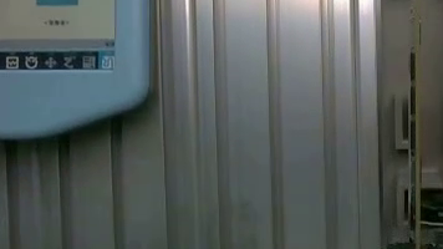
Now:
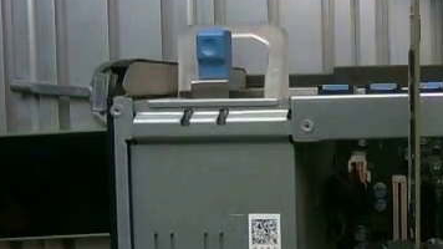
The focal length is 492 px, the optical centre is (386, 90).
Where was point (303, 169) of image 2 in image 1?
out of view
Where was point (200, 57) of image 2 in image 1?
out of view
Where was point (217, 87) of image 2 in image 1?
out of view
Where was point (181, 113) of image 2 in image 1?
out of view
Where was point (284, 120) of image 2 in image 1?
out of view
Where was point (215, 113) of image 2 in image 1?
out of view
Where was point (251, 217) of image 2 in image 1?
out of view
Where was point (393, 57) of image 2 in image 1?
out of view
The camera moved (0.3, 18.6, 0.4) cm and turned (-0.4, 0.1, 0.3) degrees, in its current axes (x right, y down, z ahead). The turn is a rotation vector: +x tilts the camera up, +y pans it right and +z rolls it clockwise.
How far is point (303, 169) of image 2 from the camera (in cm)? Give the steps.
In image 1: out of view, so can't triangulate
Estimated depth ~ 20.7 cm
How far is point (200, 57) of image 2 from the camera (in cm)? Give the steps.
In image 1: out of view, so can't triangulate
Estimated depth ~ 19.5 cm
